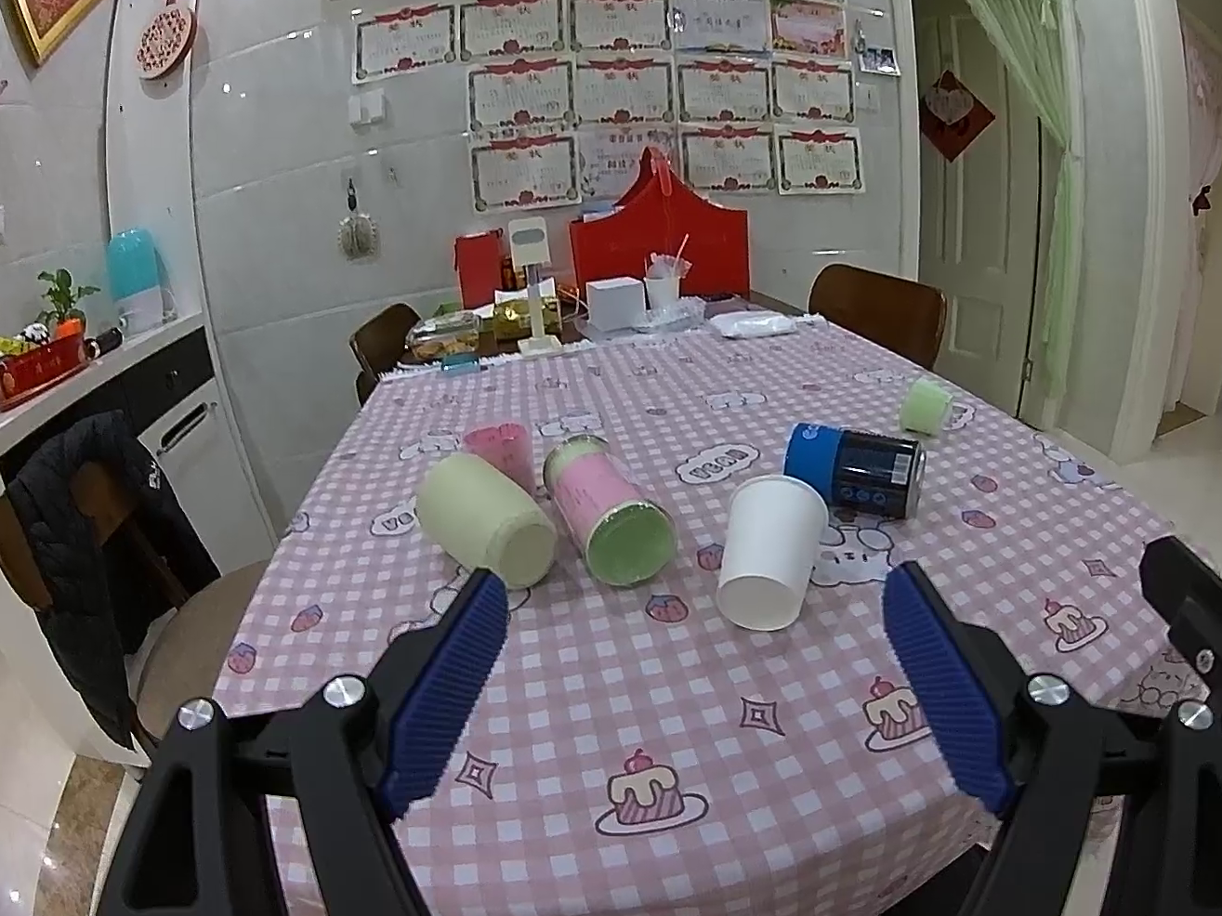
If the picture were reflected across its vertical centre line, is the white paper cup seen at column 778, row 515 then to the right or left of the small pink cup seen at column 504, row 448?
left

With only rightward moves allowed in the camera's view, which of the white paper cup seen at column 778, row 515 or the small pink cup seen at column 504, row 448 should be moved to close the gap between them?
the small pink cup

